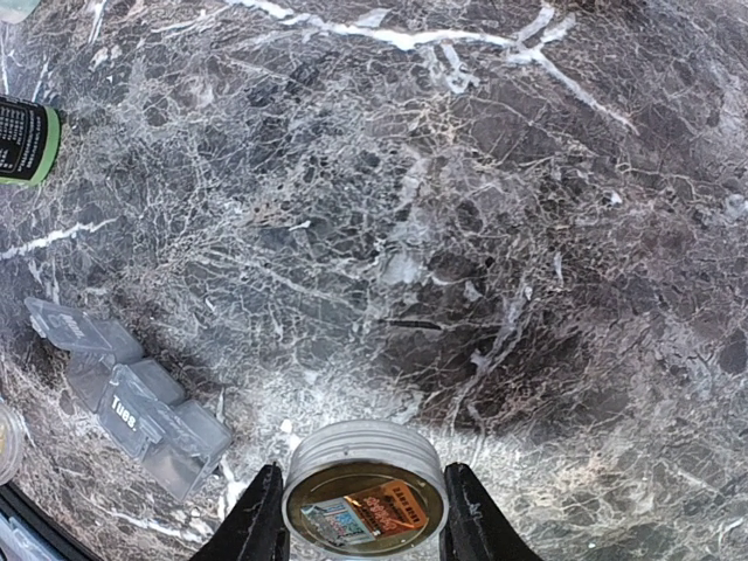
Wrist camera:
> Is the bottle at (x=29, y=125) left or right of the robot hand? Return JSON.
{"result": "left"}
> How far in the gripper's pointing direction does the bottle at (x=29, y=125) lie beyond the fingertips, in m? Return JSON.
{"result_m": 0.111}
